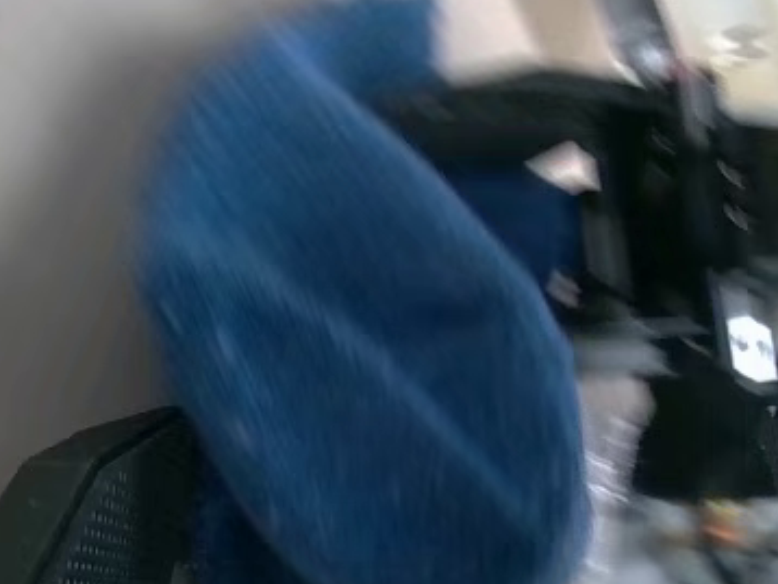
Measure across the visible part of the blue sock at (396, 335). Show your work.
True size ≈ 4.9 cm
Opposite edges: (167, 375), (548, 309)
Apparent size = √((548 − 167)² + (375 − 309)²) = 387 px
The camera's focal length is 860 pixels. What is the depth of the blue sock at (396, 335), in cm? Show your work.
Distance = focal length × true size / apparent size = 860 × 4.9 / 387 = 10.9 cm
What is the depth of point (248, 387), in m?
0.10
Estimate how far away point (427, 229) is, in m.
0.12
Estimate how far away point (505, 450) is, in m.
0.10
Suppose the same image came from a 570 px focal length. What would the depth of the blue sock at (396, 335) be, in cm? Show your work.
Distance = focal length × true size / apparent size = 570 × 4.9 / 387 = 7.2 cm
